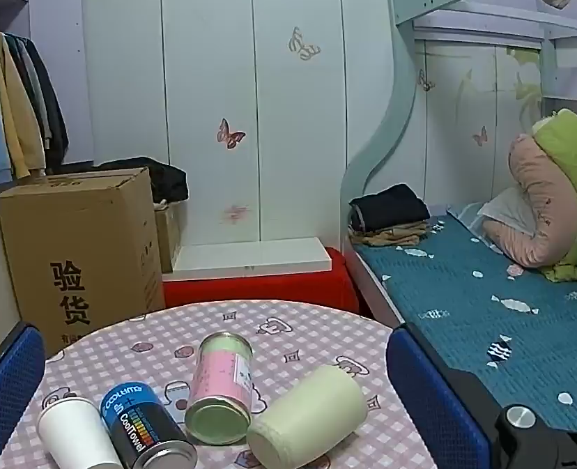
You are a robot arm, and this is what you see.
Estimate the camera's range to pixel 352,355. No need to be exact. Tell me briefly.
=> Roughly 0.6 metres from the viewpoint.
Give me the depth of pixel 1,38. No need to be exact. Tell me briefly.
=> About 1.2 metres.
Pixel 309,182 to pixel 244,115, how far? No need to be exact. Tell me briefly.
=> My estimate is 0.4 metres.
I want the one farther from the camera, pixel 309,182 or pixel 454,306. Tell me briefly.
=> Pixel 309,182 is deeper.
